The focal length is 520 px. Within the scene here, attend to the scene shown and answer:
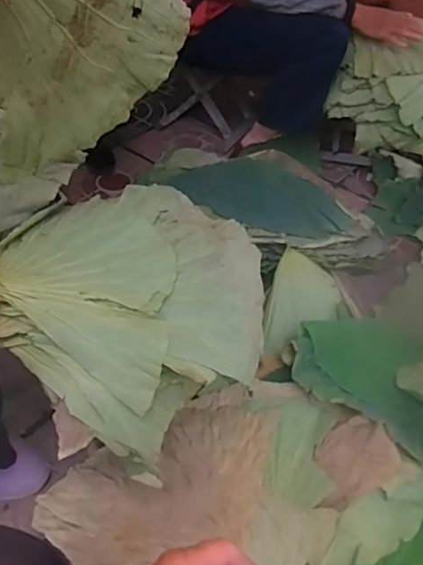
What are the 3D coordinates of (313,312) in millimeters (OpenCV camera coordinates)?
(198, 58, 1019)

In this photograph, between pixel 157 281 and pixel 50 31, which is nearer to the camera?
pixel 50 31

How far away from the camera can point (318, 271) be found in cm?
108.7

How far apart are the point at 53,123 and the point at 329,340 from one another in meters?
0.603

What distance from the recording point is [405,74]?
4.130ft

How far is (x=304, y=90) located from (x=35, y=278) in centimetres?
90.8

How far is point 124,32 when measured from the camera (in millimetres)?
638

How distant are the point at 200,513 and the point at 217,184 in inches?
28.87

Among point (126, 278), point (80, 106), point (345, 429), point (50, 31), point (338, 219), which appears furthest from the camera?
point (338, 219)

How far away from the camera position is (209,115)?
1.625m

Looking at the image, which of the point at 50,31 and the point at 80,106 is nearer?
the point at 50,31

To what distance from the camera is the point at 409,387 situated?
892 mm

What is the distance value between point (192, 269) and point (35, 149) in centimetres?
26.7

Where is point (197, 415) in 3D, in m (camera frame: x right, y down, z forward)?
(-0.024, 0.227, 0.912)

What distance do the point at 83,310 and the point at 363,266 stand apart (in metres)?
0.695

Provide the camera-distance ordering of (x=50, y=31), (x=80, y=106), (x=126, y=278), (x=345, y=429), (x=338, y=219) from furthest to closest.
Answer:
(x=338, y=219) → (x=345, y=429) → (x=126, y=278) → (x=80, y=106) → (x=50, y=31)

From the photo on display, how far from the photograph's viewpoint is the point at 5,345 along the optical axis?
26.62 inches

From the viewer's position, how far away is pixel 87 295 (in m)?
0.702

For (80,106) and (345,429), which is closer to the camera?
(80,106)

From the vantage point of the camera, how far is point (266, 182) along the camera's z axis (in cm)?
123.8

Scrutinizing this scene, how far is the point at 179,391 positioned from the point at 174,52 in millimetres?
465

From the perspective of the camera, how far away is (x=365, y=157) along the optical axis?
1.585 m

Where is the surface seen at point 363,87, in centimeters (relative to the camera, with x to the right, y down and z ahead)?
(37.5, -47.8, 125.4)
